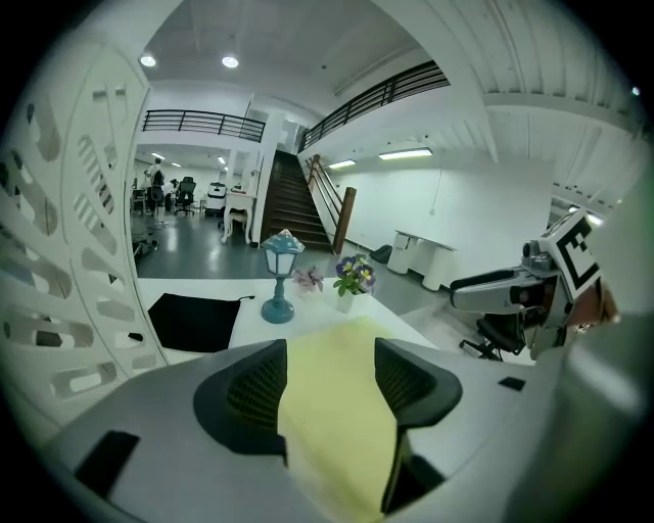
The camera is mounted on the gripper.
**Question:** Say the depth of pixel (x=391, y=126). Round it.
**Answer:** ~7ft.

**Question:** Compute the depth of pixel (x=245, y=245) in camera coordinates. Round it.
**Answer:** ~7ft.

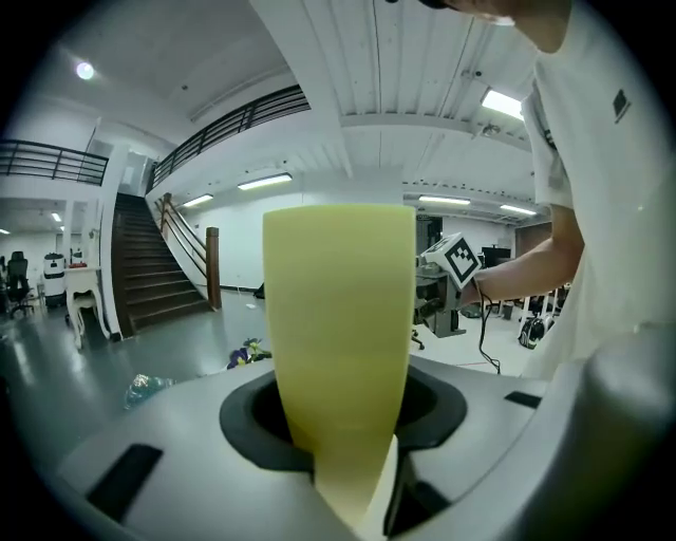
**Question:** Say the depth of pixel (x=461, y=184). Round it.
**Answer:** ~9ft.

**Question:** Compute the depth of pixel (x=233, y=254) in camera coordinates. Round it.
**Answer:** ~11ft.

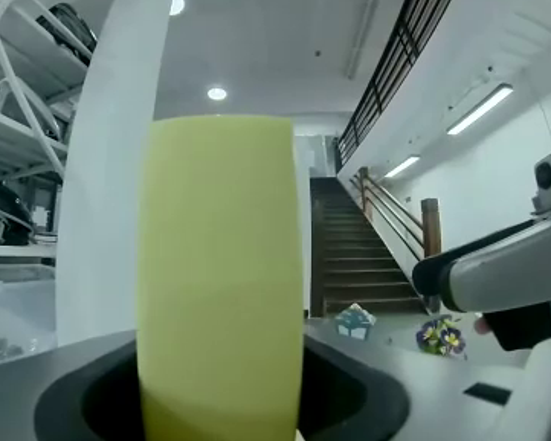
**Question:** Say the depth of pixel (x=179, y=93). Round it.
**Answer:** ~20ft.

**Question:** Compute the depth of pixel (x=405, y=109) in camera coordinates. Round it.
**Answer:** ~9ft.

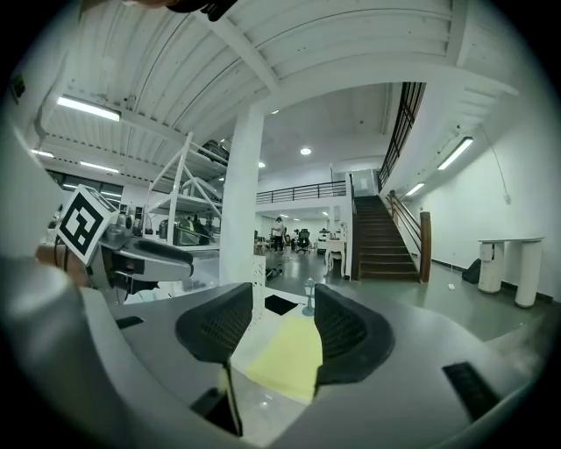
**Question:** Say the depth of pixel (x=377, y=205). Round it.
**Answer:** ~15ft.

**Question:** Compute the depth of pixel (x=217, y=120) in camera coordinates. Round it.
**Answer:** ~5ft.

